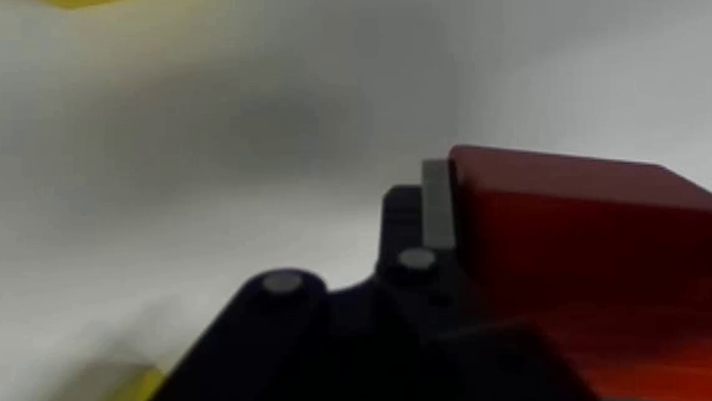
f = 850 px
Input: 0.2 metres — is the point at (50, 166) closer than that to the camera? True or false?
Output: False
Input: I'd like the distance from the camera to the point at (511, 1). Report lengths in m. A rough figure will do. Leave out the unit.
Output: 0.26
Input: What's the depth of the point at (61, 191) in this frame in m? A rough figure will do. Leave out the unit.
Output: 0.26
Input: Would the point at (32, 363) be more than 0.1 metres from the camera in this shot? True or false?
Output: True
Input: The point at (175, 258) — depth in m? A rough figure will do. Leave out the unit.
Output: 0.26
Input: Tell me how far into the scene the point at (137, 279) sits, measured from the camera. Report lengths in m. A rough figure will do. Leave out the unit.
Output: 0.26
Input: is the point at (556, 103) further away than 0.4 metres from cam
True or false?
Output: False
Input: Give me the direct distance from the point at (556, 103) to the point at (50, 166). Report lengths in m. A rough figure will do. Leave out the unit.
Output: 0.15
